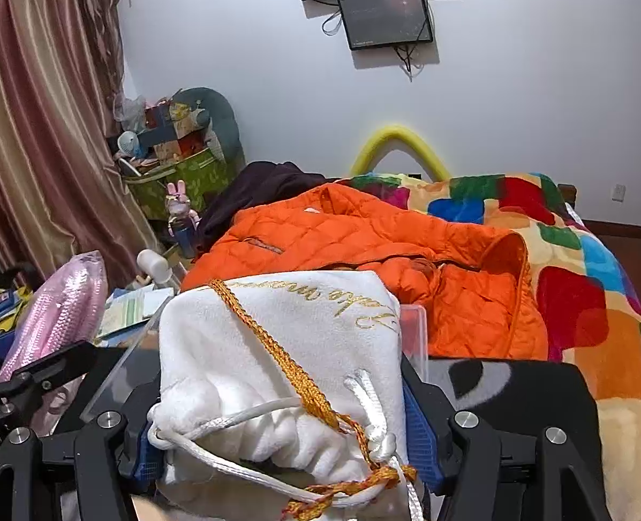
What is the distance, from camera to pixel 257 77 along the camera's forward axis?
1575 mm

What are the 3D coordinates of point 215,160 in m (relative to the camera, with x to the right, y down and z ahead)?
(-0.580, -0.566, 1.728)

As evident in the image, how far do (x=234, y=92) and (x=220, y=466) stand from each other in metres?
1.935

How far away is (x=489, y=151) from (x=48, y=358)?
1748 mm

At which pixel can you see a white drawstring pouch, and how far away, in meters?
(228,348), 0.095 meters

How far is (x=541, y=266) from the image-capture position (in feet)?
1.619

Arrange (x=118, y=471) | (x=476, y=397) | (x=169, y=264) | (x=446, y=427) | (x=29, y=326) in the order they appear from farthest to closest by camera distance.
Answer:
1. (x=169, y=264)
2. (x=476, y=397)
3. (x=29, y=326)
4. (x=446, y=427)
5. (x=118, y=471)

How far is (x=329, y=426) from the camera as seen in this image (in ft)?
0.262

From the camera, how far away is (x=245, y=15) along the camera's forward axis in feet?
4.506

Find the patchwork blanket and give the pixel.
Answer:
[612, 301]

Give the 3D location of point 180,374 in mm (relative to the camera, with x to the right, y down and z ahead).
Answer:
(-40, 33, 85)

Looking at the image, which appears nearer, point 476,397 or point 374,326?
point 374,326

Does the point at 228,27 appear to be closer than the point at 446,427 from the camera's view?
No

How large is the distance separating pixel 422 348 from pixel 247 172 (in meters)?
0.859

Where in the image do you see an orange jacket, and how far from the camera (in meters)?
[376,247], 0.562 meters

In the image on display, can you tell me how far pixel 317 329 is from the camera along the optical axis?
10.1 cm

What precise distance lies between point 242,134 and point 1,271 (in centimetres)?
155.1

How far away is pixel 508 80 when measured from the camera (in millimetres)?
1190

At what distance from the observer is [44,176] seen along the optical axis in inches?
49.16

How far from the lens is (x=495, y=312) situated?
16.79 inches
